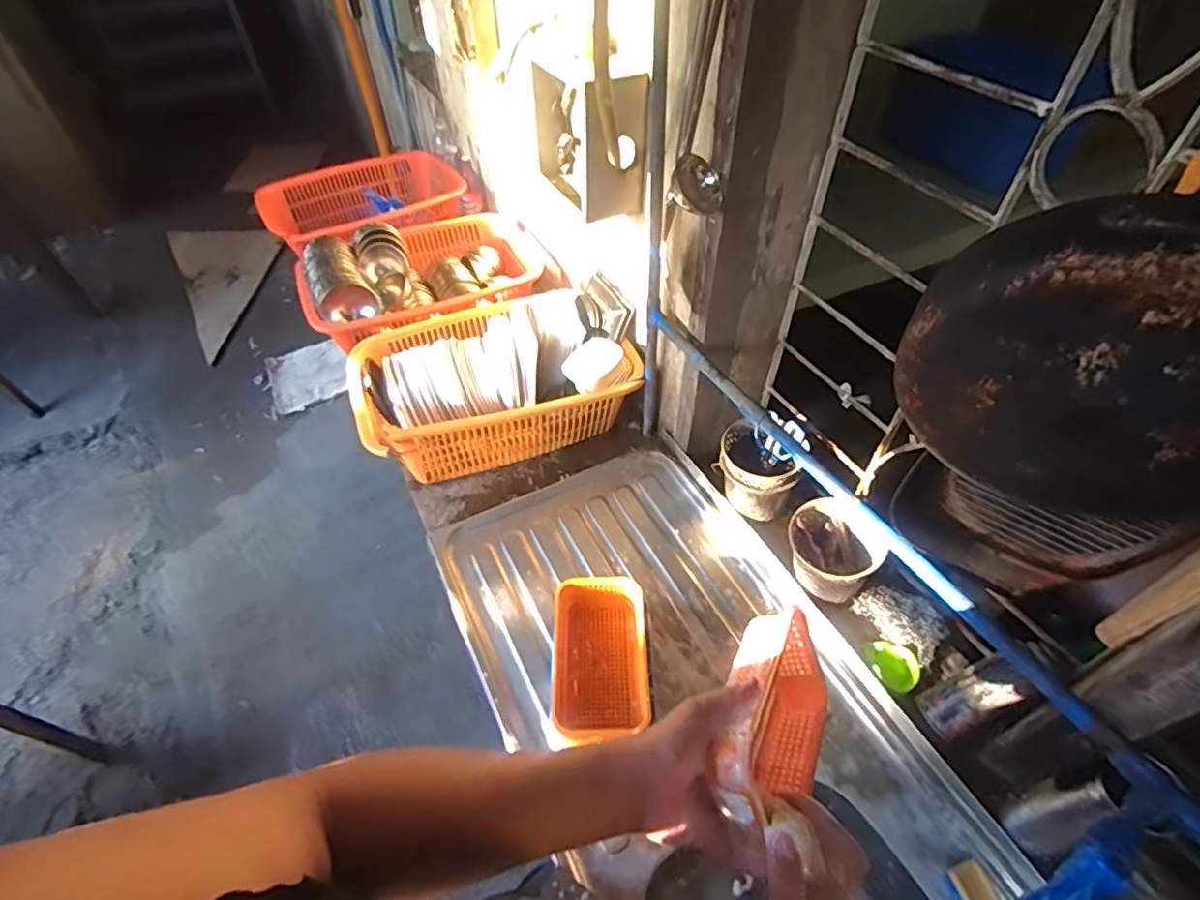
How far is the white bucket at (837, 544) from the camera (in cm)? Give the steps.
Endpoints: (790, 517), (865, 584)
Actual span ≈ 16.0 cm
Span in the image = √((865 - 790)² + (584 - 517)²) = 101 px
Focal length ≈ 590 px
Distance = focal length · actual span / span in the image = 590 · 16.0 / 101 = 93.5 cm
